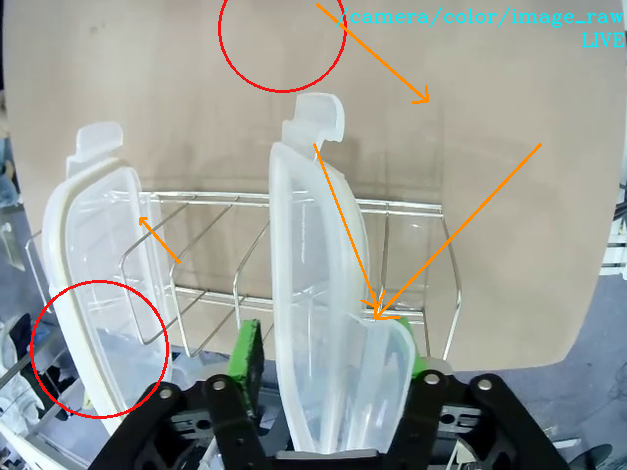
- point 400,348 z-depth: 9.6 cm
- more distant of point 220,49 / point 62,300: point 220,49
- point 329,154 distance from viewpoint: 23.9 cm
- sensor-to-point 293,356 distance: 25.0 cm
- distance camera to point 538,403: 134.9 cm
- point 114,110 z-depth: 25.5 cm
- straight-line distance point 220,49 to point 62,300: 19.2 cm
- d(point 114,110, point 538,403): 191.0 cm
